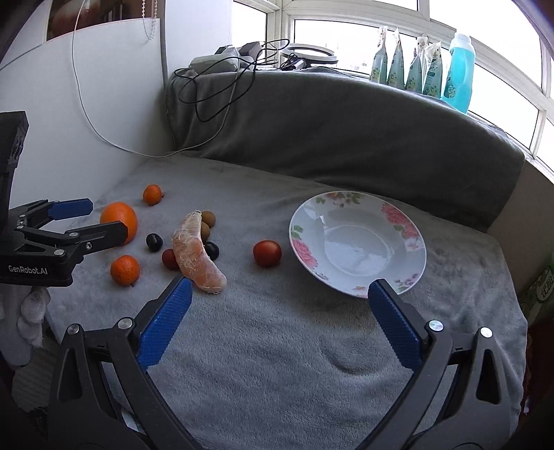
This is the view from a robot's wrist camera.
Operator: how much farther is the point at (330,184) compared to the point at (98,227)
Robot: 291 millimeters
Operator: Checking: how far is the point at (369,314) from the point at (285,355)?
Robot: 97 millimeters
Operator: How far into the scene is the point at (369,314), counting from the camera?
Robot: 193 millimeters
Operator: Give me the range from the camera to the point at (430,240).
Robot: 269 millimeters
Operator: Measure how far the point at (246,232) and the point at (430,240) are from each other.
Robot: 280 millimeters
